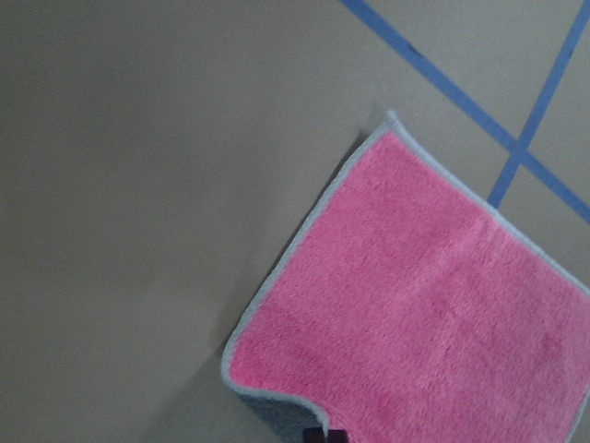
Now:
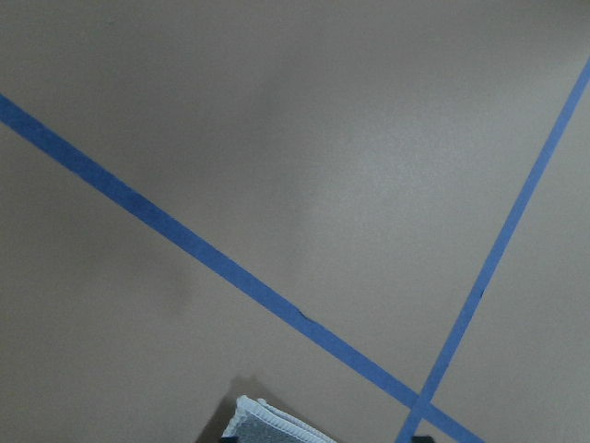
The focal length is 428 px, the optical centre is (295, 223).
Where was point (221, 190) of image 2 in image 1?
out of view
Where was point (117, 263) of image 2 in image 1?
out of view
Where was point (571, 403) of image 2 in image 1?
out of view
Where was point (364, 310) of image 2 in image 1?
[467, 54]
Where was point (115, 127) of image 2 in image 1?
out of view
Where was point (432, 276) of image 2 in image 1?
[526, 31]
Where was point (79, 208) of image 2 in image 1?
out of view
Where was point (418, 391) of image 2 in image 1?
[517, 138]
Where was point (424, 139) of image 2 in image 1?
out of view
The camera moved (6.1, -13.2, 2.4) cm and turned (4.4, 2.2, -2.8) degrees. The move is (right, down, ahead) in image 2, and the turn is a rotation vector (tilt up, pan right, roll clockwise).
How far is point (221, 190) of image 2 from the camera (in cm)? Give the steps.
Same point in image 1: out of view, so can't triangulate
Estimated depth ≈ 22.7 cm
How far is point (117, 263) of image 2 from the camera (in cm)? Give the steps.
Same point in image 1: out of view, so can't triangulate
Estimated depth ≈ 20.8 cm
